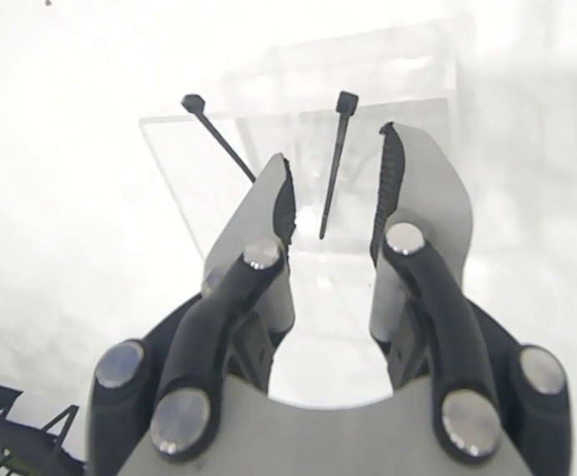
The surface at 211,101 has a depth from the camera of 6 in.
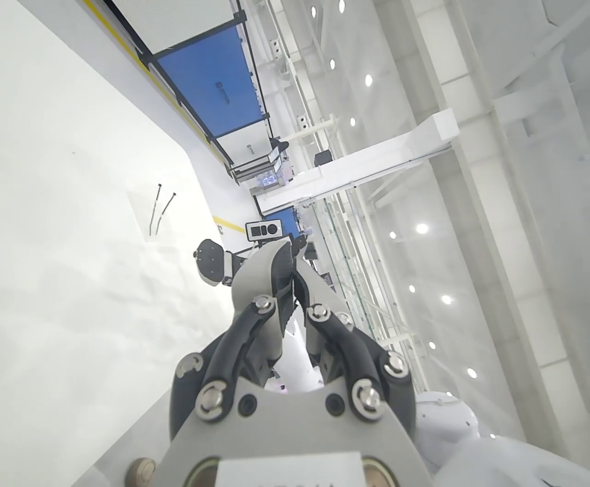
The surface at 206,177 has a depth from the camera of 95 in.
